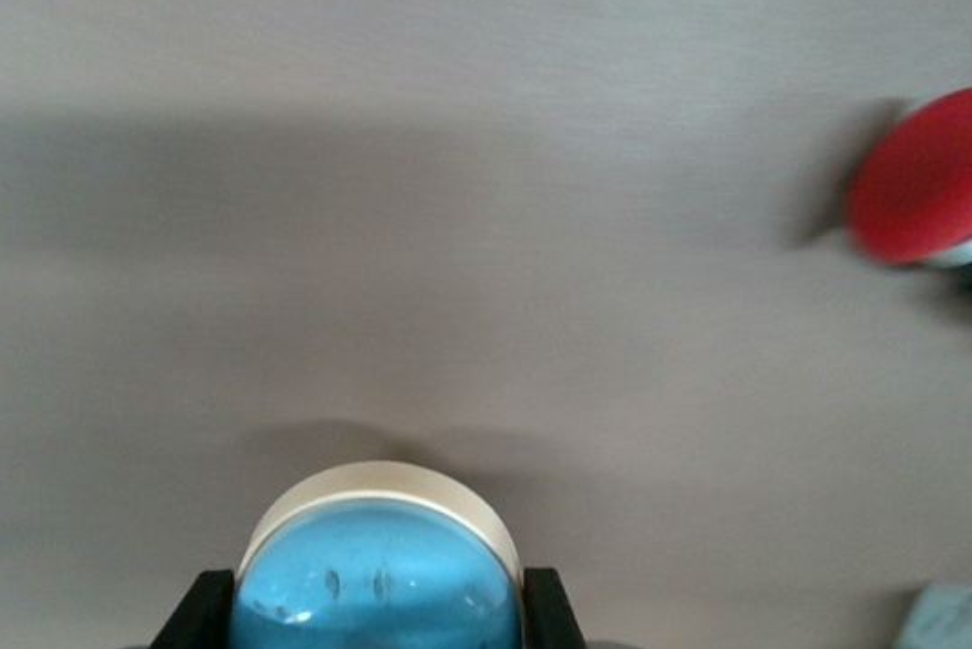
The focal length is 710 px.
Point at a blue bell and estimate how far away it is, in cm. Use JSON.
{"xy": [376, 602], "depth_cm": 12.4}
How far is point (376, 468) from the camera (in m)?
0.150
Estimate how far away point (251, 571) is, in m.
0.133
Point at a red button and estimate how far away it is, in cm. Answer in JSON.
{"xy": [931, 175], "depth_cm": 14.3}
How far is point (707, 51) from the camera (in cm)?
15.5
